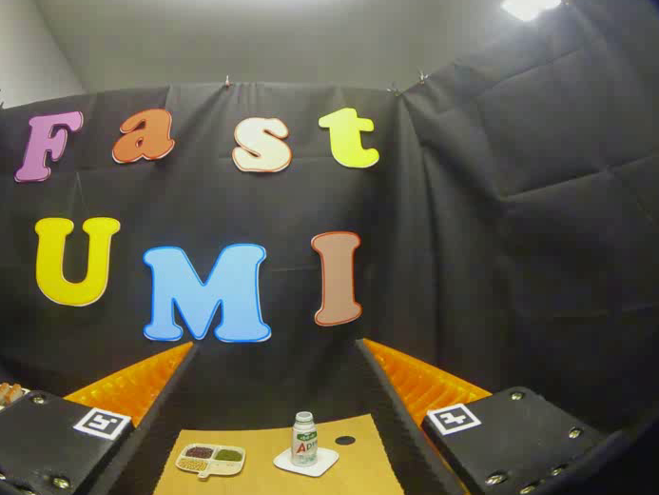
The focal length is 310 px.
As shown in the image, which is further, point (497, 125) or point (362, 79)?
point (362, 79)

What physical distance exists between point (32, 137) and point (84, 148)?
260 mm

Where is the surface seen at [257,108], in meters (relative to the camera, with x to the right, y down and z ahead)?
(-0.234, -0.546, 0.946)

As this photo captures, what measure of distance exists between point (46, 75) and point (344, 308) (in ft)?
7.650

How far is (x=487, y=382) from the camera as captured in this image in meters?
0.707

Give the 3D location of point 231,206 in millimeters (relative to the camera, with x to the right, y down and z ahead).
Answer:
(-277, -134, 847)

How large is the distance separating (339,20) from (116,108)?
1.468 m

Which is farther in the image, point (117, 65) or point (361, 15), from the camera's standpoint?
point (117, 65)

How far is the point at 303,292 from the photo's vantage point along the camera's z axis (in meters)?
0.871

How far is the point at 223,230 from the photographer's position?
2.721 feet

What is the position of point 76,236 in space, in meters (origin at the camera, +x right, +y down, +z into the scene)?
(-0.718, -0.020, 0.680)

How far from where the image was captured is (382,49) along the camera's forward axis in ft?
5.466

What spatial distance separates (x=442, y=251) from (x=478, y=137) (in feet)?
1.328

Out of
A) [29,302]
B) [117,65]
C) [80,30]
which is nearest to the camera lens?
[29,302]

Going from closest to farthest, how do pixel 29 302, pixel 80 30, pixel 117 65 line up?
pixel 29 302
pixel 80 30
pixel 117 65

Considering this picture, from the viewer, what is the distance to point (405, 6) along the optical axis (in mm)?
1267

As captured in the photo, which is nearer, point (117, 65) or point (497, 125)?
point (497, 125)

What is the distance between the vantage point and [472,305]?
805mm

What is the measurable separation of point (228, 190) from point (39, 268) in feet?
2.172

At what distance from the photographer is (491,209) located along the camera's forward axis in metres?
0.762

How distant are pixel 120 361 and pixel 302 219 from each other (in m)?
0.725

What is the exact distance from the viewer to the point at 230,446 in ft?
2.103

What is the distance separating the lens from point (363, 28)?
4.834 ft
